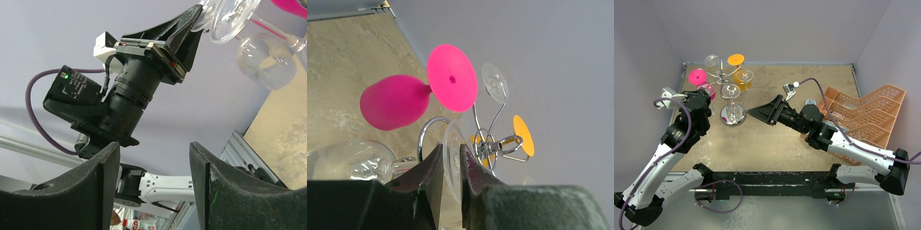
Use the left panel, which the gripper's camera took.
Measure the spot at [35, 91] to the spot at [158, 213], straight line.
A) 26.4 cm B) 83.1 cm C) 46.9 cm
B) 83.1 cm
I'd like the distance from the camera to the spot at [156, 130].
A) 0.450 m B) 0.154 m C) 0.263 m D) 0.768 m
D) 0.768 m
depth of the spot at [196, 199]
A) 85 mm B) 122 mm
B) 122 mm
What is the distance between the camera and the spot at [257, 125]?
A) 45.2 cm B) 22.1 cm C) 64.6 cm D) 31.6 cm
C) 64.6 cm
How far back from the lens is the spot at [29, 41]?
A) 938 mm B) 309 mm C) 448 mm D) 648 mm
D) 648 mm
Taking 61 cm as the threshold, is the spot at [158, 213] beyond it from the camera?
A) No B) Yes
B) Yes
